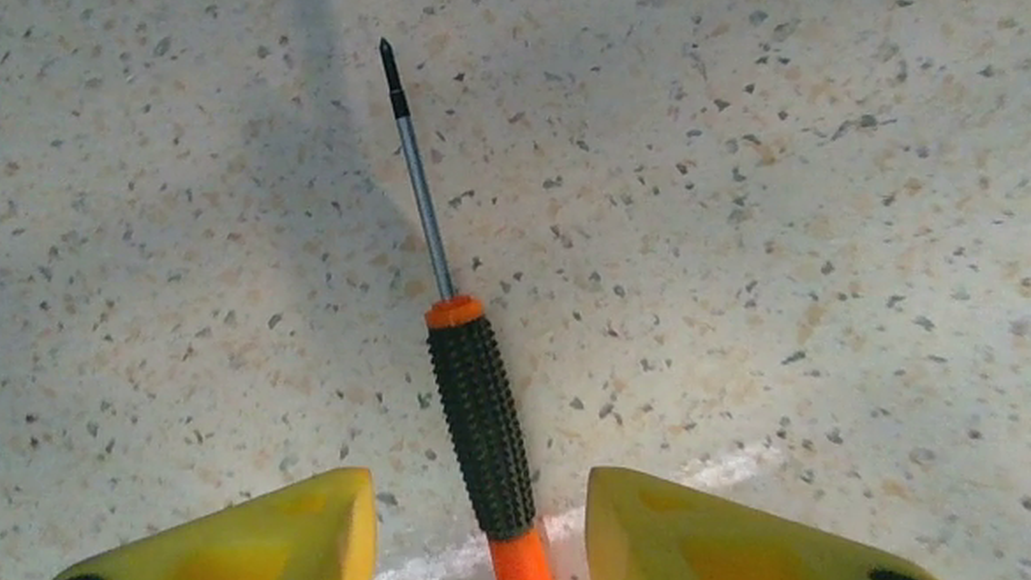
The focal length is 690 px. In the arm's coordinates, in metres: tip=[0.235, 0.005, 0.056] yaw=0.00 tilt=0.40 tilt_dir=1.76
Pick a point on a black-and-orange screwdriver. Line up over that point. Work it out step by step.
Black-and-orange screwdriver: at (473, 381)
Going straight down, the gripper lands at: (493, 422)
Offset right in the image ≈ -0.004 m
Offset up in the image ≈ 0.007 m
Image right, in the arm's axes = (cos(yaw), sin(yaw)) = (cos(0.00), sin(0.00)) = (1.000, 0.000)
Image up, in the arm's axes = (-sin(yaw), cos(yaw)) = (0.000, 1.000)
Move = offset right * image right + offset up * image up = -0.004 * (1.000, 0.000) + 0.007 * (0.000, 1.000) = (-0.004, 0.007) m
New position = tip + move = (0.235, 0.005) + (-0.004, 0.007) = (0.231, 0.012) m
Distance to move = sqrt((-0.004)^2 + 0.007^2) = 0.008 m
Lined up to begin with (within 0.02 m)? 0.008 < 0.02, so yes
